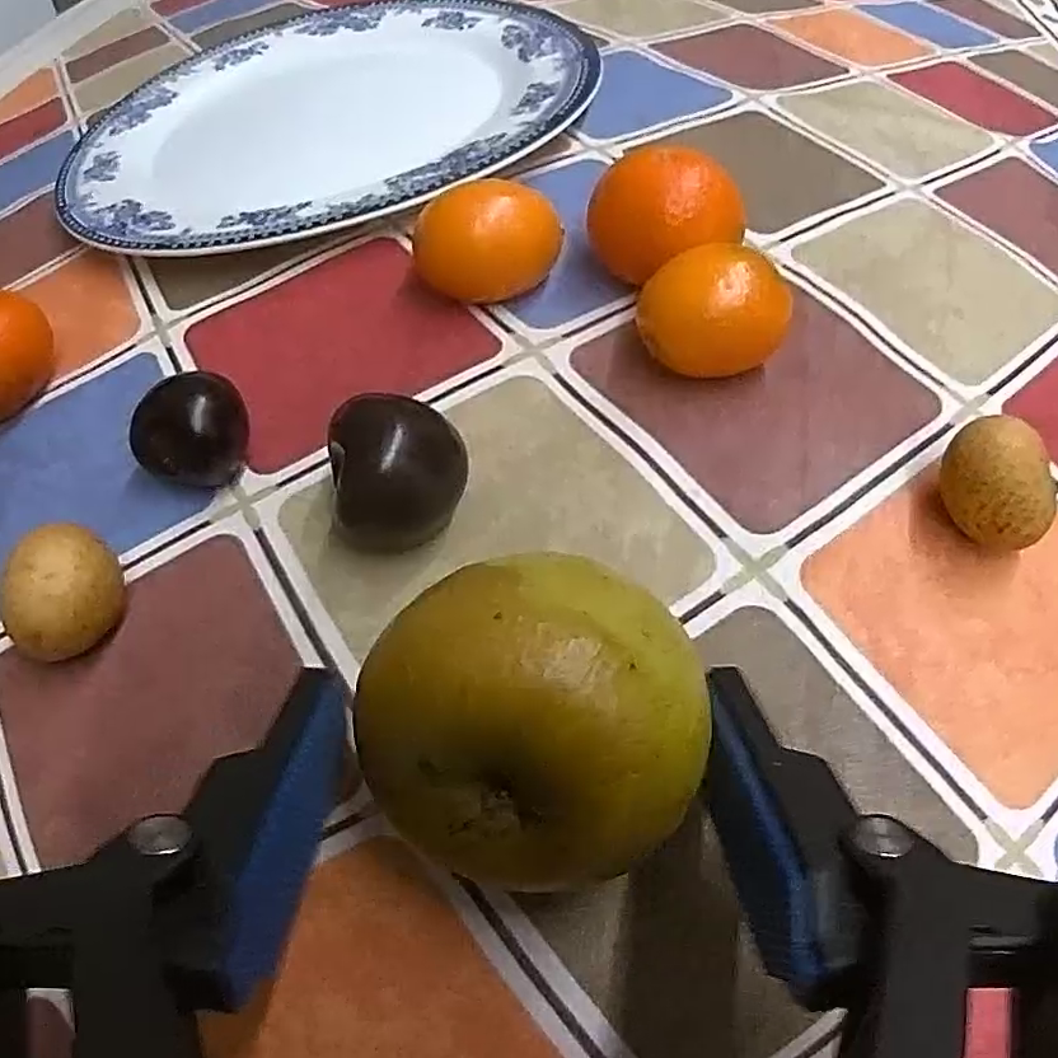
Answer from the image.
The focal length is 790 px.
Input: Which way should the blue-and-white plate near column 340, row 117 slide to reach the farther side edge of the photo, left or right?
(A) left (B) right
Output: (B)
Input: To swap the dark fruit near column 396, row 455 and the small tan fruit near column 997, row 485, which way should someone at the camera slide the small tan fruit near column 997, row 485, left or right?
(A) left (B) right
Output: (A)
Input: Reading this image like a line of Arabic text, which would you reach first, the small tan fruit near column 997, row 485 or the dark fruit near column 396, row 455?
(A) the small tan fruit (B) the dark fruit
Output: (A)
